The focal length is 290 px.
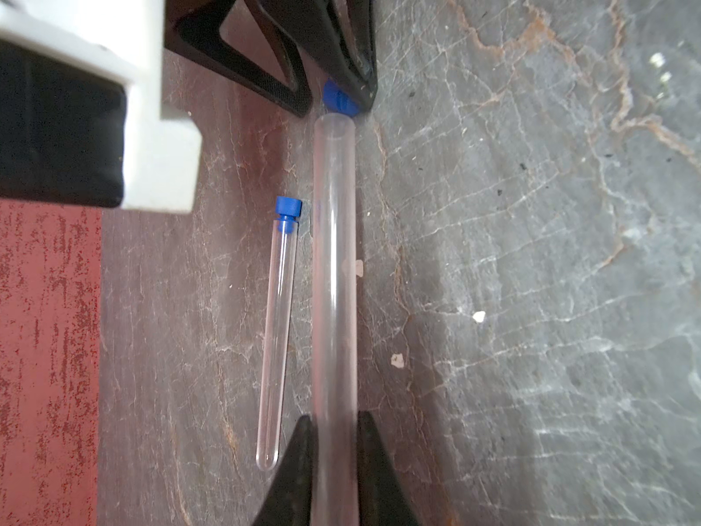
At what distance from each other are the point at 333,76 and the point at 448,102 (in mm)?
53

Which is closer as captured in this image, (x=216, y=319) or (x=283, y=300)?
(x=283, y=300)

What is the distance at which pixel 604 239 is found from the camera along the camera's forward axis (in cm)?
10.4

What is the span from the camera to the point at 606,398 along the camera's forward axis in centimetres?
10.3

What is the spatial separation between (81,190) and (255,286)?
0.482 feet

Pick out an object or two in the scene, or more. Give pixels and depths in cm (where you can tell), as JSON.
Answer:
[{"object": "capped tube", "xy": [277, 340], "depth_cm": 19.5}, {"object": "test tube", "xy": [334, 272]}]

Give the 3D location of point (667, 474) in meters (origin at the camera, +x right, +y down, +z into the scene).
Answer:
(0.096, 0.060, 0.095)

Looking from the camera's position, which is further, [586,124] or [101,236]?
[101,236]

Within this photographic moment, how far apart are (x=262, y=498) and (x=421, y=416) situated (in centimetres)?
14.2

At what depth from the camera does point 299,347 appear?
185mm

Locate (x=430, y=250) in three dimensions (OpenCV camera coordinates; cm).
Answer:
(3.7, -0.5, 13.9)

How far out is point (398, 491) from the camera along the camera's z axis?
6.6cm

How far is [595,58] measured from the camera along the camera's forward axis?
0.350ft

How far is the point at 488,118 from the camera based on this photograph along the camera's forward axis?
0.126 meters

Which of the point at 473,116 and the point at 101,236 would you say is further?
the point at 101,236

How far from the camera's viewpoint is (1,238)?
0.367m

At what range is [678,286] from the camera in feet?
0.309

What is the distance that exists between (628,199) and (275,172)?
180 mm
